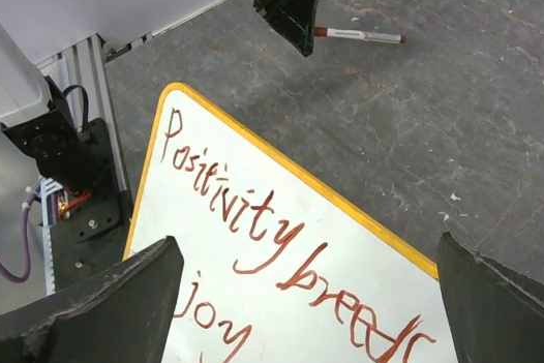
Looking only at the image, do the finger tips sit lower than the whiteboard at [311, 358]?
No.

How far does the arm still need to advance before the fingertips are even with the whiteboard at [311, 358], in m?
Approximately 0.026 m.

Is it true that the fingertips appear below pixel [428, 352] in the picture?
No.

